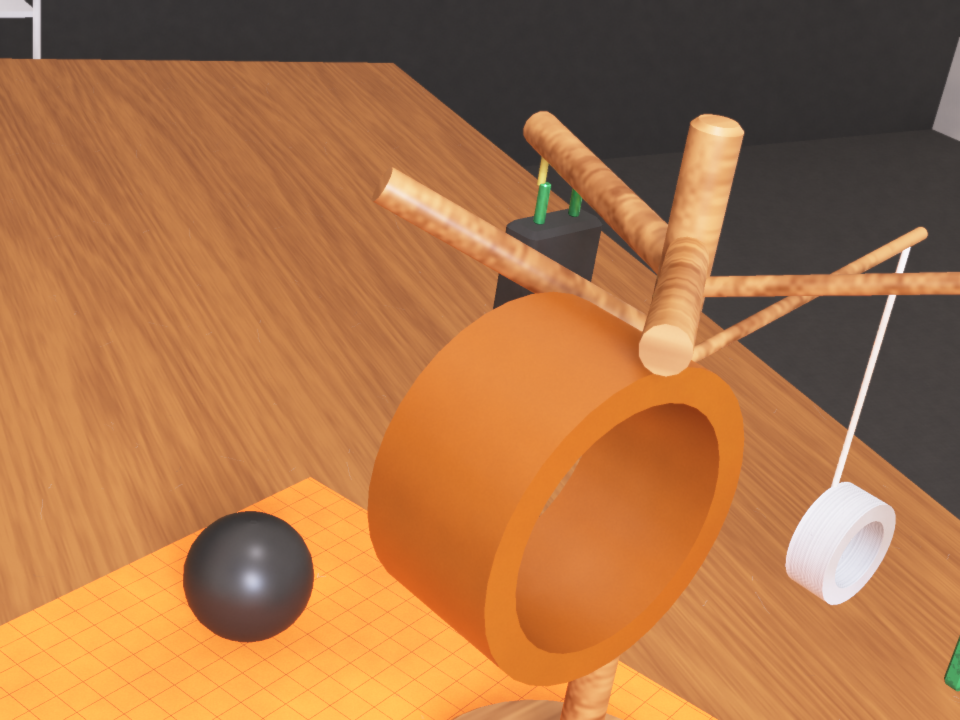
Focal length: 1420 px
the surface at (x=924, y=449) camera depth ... 2.39 m
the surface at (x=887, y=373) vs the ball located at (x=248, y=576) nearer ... the ball located at (x=248, y=576)
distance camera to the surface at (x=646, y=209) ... 0.46 m
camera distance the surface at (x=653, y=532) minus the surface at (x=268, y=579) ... -0.18 m
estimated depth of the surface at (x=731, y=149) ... 0.42 m
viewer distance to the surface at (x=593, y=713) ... 0.52 m
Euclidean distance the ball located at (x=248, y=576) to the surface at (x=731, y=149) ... 0.29 m
